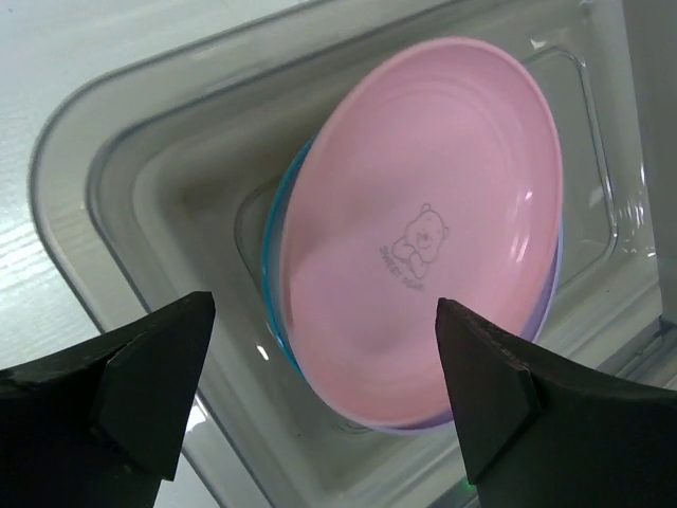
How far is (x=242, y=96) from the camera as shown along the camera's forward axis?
0.22 m

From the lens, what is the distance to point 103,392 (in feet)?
0.27

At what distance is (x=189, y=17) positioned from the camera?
207 mm

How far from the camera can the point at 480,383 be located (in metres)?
0.10

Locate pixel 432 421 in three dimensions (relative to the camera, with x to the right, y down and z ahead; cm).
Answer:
(5.6, 9.7, 24.6)

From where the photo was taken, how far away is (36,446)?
6.5cm

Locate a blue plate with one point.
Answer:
[272,255]

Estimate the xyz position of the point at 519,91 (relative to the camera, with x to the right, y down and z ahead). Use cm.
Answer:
(9.3, -8.5, 21.1)

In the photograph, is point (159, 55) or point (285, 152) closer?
point (159, 55)

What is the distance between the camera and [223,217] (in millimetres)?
229

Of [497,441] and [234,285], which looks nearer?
[497,441]

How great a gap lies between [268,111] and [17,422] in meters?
0.20

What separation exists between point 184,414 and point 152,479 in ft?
0.07

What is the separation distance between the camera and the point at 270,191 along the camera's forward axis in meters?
0.24

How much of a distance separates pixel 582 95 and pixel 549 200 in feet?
0.45

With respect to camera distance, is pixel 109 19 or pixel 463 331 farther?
pixel 109 19

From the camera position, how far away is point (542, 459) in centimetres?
7.1
